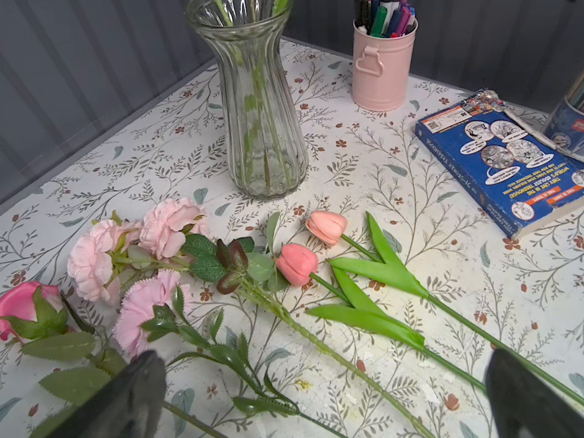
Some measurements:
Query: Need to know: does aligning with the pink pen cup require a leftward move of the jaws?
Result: No
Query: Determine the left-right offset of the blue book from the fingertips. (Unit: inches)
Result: 9.7 inches to the right
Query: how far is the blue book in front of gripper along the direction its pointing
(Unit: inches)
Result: 11.5 inches
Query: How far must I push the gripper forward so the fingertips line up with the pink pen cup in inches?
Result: 16.8 inches
